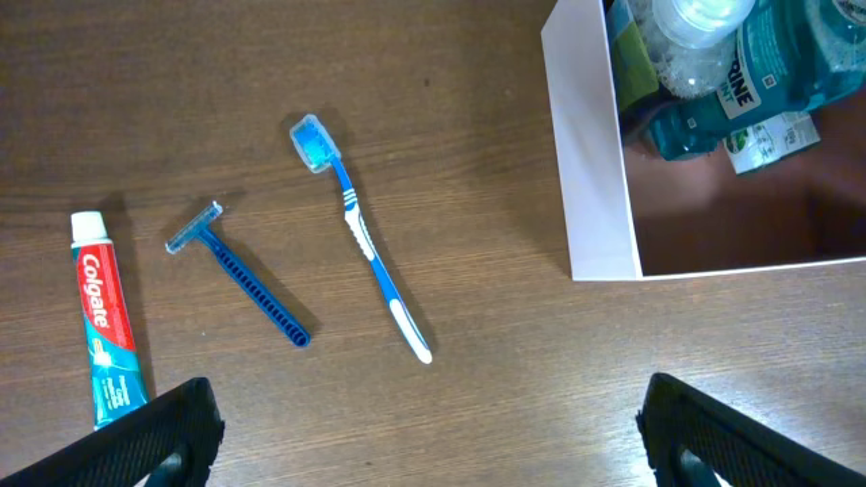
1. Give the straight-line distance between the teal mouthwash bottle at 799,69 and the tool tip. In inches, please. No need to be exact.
9 in.
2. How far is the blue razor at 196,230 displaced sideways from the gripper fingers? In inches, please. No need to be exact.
6 in left.
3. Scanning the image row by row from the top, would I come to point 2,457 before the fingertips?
No.
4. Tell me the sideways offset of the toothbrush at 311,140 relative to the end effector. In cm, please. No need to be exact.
8 cm left.
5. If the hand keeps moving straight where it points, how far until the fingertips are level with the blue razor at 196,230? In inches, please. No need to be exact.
8 in.
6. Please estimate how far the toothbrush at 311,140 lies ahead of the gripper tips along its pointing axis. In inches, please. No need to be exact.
9 in.
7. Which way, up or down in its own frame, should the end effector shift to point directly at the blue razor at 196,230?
Down.
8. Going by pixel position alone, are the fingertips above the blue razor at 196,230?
No.
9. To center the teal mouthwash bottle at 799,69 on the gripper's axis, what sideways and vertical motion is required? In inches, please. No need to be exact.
7 in right and 2 in up.
